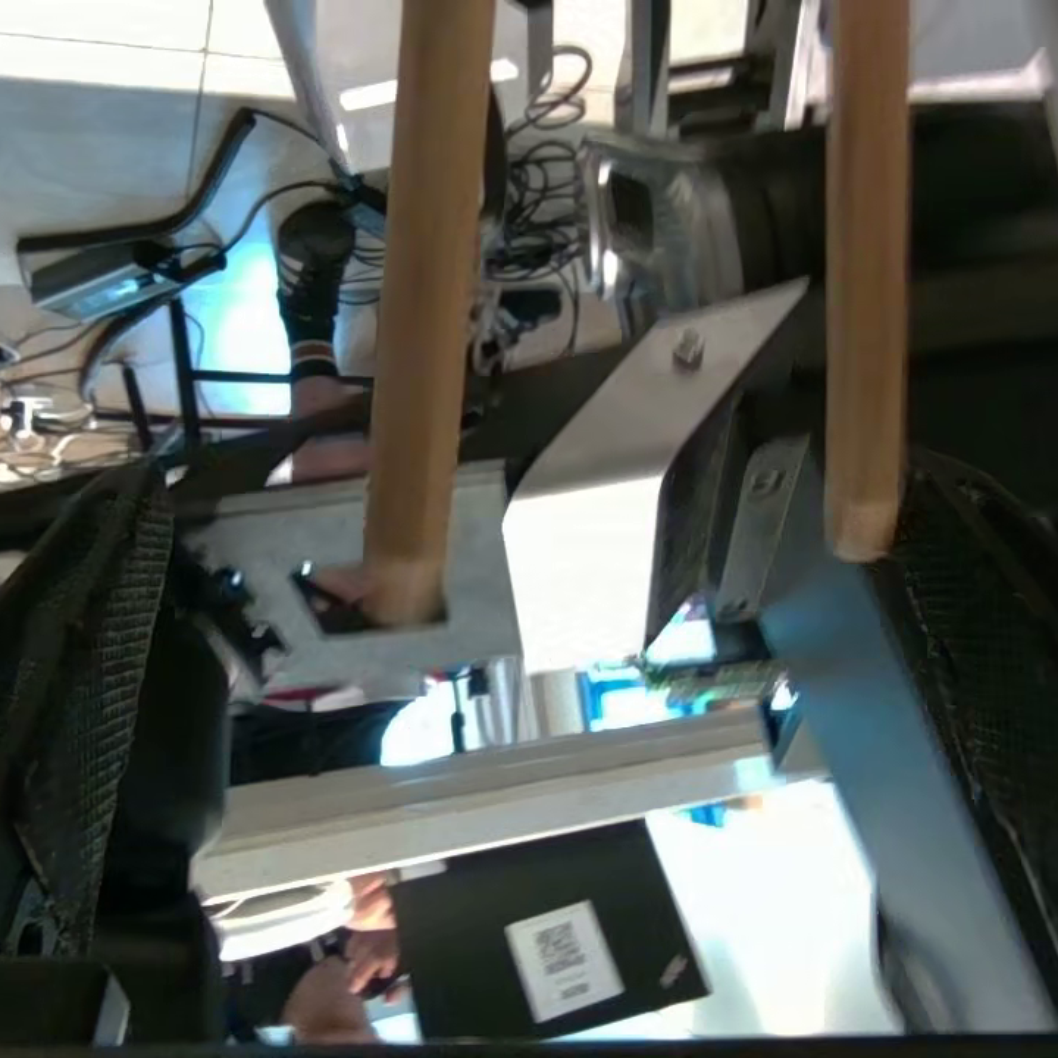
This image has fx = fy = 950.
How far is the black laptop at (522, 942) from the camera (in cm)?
101.2
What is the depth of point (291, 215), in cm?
134.7
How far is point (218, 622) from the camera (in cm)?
34.8
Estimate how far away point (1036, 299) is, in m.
0.298
